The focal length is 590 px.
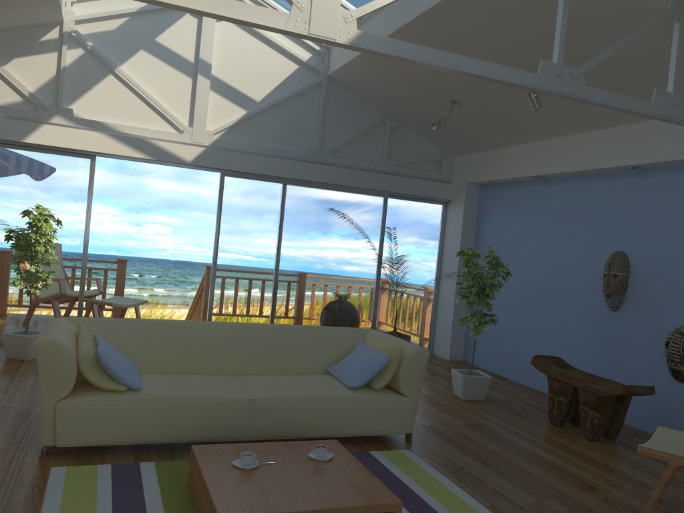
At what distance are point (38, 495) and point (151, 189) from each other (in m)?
10.4

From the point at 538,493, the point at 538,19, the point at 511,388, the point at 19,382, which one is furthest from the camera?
the point at 511,388

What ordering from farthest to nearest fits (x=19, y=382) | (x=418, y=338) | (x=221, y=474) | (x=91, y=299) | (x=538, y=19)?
1. (x=418, y=338)
2. (x=91, y=299)
3. (x=19, y=382)
4. (x=538, y=19)
5. (x=221, y=474)

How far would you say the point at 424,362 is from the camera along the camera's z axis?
4.04 metres

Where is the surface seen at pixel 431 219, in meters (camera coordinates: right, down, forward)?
(1.15, -0.48, 7.61)

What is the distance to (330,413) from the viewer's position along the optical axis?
12.3 ft

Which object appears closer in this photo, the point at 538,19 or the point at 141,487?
the point at 141,487

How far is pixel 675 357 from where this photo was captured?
4491 millimetres

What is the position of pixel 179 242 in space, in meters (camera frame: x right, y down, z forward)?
(-3.51, -0.30, 12.80)

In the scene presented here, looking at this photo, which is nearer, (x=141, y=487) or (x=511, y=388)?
(x=141, y=487)

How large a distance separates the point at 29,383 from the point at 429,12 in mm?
4320

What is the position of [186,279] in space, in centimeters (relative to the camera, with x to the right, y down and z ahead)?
(-339, 50, 1287)

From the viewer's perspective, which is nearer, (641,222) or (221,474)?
(221,474)

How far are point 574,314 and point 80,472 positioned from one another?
178 inches

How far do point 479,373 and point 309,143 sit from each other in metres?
3.23

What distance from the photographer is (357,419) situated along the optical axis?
3817mm

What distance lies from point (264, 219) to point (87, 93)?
223cm

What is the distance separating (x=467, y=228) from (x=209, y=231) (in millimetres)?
7185

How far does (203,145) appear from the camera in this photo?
21.0 feet

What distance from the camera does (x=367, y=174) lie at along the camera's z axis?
7110 millimetres

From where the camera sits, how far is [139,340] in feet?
13.0

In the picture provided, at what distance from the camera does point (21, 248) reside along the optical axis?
17.1ft

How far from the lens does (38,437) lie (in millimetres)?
3499
